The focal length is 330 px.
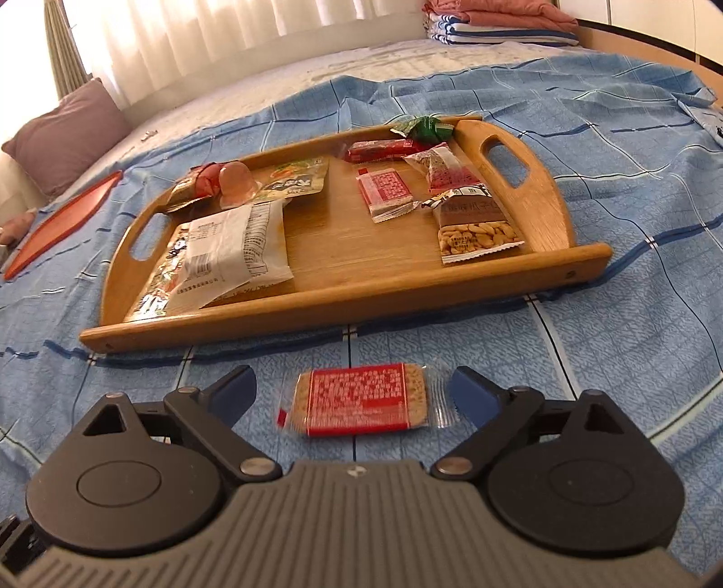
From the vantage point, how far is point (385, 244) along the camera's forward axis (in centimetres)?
22.6

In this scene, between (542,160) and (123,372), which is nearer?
(123,372)

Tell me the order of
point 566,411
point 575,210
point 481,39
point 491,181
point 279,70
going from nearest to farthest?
point 566,411, point 575,210, point 491,181, point 481,39, point 279,70

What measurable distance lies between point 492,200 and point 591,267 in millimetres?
85

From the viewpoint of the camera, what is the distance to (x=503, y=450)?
61mm

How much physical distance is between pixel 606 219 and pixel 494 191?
0.095 m

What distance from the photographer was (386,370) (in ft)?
0.520

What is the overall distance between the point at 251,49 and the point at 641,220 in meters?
1.579

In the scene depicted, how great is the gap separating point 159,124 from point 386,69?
0.891 meters

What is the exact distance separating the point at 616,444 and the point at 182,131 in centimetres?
99.6

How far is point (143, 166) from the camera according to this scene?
527mm

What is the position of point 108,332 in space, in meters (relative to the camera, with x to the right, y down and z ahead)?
(-0.177, 0.032, 0.192)

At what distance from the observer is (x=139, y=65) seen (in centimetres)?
109.8

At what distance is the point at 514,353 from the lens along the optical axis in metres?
0.157

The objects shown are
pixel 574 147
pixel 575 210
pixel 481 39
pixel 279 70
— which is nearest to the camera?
pixel 575 210

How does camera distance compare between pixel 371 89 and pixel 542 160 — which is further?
pixel 371 89

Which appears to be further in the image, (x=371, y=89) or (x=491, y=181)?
(x=371, y=89)

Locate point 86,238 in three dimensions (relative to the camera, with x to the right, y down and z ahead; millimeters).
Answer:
(-425, -79, 399)

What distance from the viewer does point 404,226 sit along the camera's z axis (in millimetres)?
235

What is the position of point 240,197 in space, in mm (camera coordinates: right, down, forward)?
(-116, -90, 313)

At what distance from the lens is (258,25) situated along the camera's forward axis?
109.6cm

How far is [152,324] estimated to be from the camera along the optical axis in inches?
7.35

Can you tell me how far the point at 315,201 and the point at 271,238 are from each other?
0.077 metres
